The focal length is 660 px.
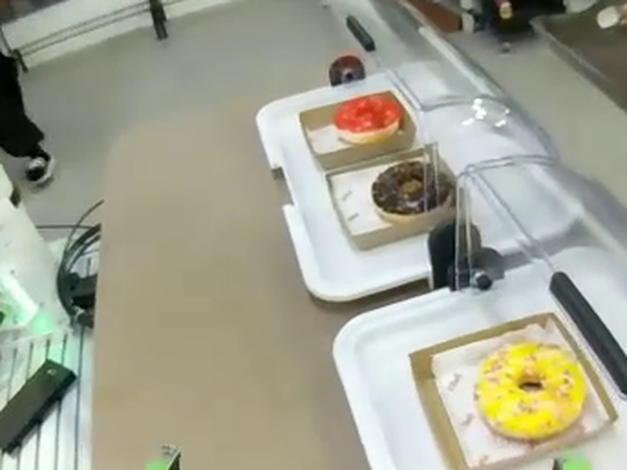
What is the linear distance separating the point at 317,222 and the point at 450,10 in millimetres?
2864

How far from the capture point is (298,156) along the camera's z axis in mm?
910

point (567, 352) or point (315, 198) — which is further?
point (315, 198)

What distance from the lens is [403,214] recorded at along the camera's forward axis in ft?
2.426

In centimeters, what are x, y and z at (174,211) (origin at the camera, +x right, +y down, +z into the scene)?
(-18.7, -3.3, 88.5)

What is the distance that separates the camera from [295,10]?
3.773 metres

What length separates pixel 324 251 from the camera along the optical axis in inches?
29.28

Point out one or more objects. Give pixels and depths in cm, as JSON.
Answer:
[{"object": "yellow donut", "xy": [531, 388], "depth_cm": 54.7}]

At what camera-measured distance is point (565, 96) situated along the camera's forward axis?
99.46 inches

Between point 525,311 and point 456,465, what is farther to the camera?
point 525,311

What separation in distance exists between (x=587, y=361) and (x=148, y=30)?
4.019 metres

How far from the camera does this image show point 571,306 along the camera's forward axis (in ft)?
1.204

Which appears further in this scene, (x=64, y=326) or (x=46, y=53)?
(x=46, y=53)

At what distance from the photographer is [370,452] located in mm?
517

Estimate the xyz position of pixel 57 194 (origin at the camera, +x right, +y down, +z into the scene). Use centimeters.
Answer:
(-109.2, -18.2, 270.5)

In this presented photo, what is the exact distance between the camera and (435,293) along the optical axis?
63.1 cm

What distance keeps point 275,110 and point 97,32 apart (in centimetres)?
352.3

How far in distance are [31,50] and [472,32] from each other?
9.061 feet
